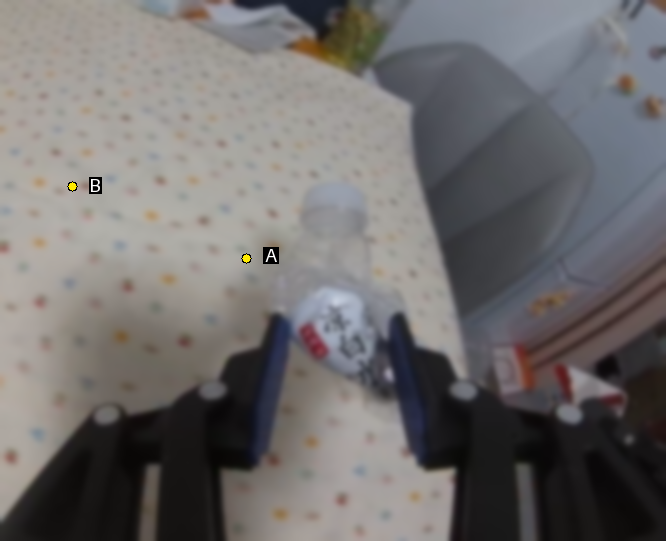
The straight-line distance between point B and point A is thirteen centimetres.
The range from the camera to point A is twenty-four centimetres.
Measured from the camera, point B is nineteen centimetres away.
